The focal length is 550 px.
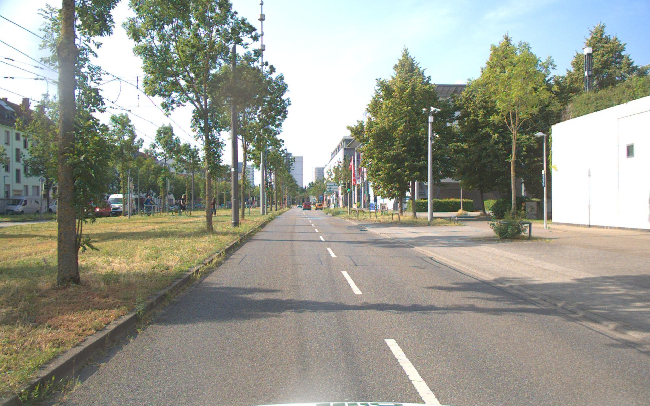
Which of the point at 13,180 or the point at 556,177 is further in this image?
the point at 13,180

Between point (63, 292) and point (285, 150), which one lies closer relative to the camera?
point (63, 292)

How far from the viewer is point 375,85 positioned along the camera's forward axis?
39319 millimetres

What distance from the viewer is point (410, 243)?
65.8 feet

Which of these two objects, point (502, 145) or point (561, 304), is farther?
point (502, 145)

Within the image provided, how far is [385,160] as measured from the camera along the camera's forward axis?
3930 cm

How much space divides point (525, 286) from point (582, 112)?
2227 centimetres

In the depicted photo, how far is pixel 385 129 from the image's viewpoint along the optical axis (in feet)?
128

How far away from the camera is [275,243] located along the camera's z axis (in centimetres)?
1949

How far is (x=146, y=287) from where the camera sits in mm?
8261

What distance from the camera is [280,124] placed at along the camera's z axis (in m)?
35.0

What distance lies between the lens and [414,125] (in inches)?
1513

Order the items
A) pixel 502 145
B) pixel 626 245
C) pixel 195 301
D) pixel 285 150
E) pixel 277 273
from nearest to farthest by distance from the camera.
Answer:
pixel 195 301
pixel 277 273
pixel 626 245
pixel 502 145
pixel 285 150

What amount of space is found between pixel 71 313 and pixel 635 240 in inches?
710

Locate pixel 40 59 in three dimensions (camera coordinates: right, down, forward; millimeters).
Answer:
(-4148, -1914, 7830)

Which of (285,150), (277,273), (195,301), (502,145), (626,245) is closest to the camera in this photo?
(195,301)

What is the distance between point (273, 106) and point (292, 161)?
4109 cm

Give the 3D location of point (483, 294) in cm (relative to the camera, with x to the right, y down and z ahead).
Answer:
(263, 155, 939)

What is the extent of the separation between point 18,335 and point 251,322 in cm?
254

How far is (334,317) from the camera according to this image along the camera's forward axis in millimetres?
7184

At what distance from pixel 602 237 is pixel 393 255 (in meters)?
9.29

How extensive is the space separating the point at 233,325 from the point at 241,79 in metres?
15.0

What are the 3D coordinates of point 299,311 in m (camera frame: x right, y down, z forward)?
(-0.42, 1.47, 7.51)
